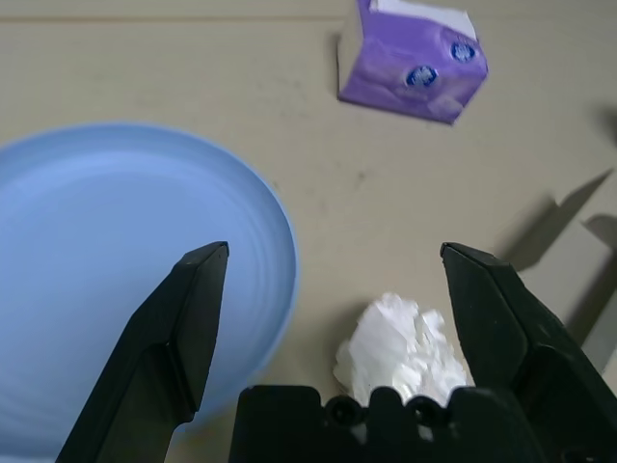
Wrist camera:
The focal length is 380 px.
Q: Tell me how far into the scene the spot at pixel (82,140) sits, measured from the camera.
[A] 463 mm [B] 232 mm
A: [B]
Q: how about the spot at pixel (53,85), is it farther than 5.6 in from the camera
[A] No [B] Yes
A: [B]
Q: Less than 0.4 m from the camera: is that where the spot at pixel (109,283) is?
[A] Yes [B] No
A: [A]
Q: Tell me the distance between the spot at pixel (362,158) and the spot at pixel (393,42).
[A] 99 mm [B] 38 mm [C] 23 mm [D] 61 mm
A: [A]
